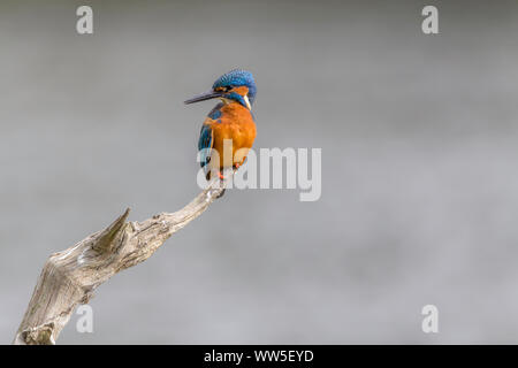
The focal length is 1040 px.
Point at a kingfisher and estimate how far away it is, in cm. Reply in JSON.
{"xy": [227, 123], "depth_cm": 114.4}
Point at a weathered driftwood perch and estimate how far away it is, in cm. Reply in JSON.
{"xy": [98, 267], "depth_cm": 93.9}
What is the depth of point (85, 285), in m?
0.936
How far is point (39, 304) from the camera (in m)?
0.926
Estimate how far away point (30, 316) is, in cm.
92.3
